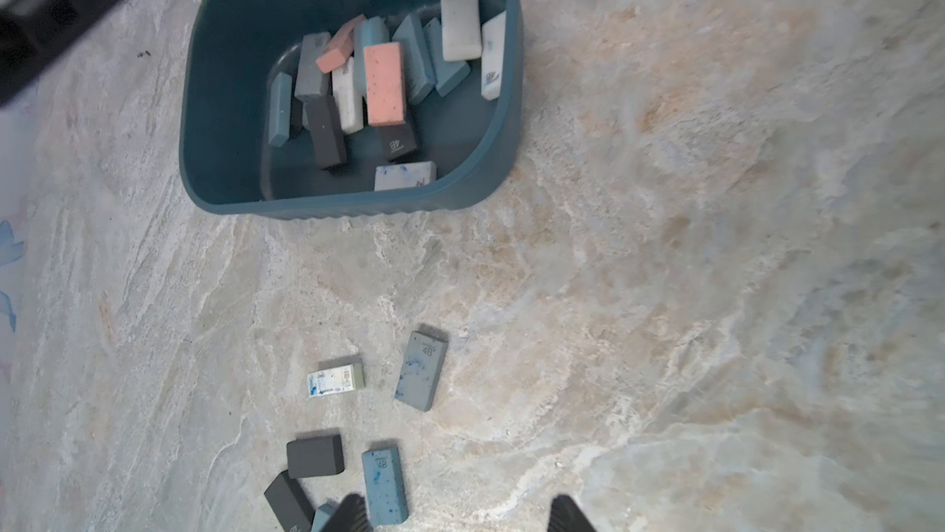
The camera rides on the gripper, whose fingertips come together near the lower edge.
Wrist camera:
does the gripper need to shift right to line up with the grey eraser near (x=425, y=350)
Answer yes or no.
no
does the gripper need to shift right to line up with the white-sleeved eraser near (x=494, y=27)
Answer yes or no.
yes
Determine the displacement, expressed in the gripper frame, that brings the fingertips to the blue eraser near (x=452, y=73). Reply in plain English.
0.8 cm to the left, 9.7 cm up and 22.6 cm forward.
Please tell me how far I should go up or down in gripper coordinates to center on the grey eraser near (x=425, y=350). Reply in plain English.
The TCP, moving up or down in gripper coordinates to center on the grey eraser near (x=425, y=350), needs to go 5.4 cm down.
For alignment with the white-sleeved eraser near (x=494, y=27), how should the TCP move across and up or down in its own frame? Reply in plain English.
The gripper should go 1.9 cm to the right and 12.0 cm up.
